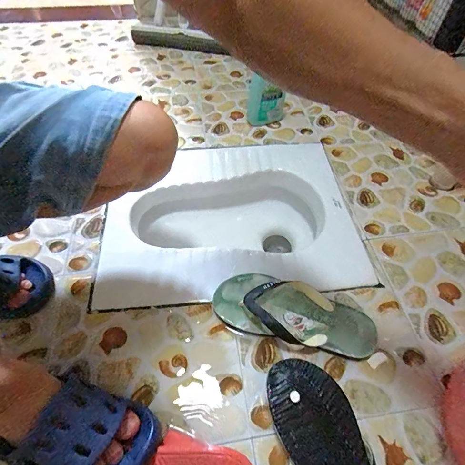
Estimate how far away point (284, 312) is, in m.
0.490
